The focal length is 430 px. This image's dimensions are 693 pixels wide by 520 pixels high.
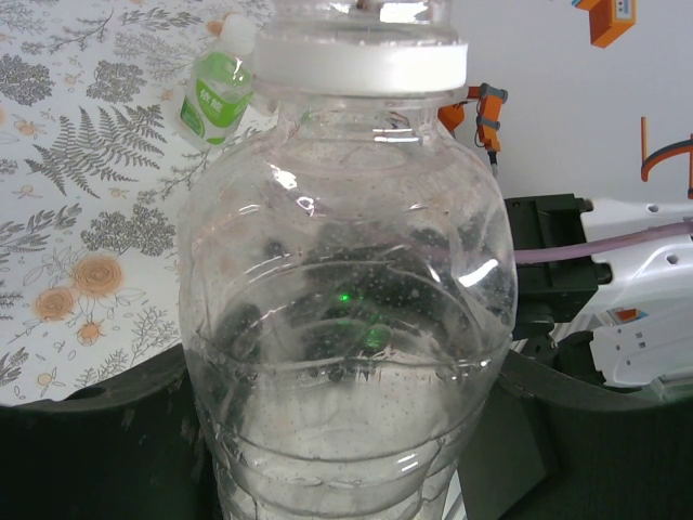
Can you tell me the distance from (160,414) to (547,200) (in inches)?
10.03

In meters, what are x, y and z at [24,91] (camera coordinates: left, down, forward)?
(0.325, -0.173, 0.429)

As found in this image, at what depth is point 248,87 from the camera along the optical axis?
438mm

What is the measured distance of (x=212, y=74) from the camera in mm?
416

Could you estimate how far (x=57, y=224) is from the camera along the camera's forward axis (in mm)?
395

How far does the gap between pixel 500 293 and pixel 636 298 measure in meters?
0.08

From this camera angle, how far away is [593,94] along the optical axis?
662 mm

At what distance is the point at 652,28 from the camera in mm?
582

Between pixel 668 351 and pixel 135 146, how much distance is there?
0.59 meters

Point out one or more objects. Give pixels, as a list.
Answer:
- short clear bottle [347,271]

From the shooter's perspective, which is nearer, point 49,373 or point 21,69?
point 49,373

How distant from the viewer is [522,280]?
247mm

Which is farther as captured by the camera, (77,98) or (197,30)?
(197,30)

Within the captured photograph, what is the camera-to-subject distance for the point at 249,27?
1.290ft

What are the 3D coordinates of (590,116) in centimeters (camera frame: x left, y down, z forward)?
(-40.1, -23.3, 67.8)

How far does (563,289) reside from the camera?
0.24m

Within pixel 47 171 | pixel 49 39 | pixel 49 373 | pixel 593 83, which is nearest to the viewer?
pixel 49 373

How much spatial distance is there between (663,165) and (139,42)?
0.77 m
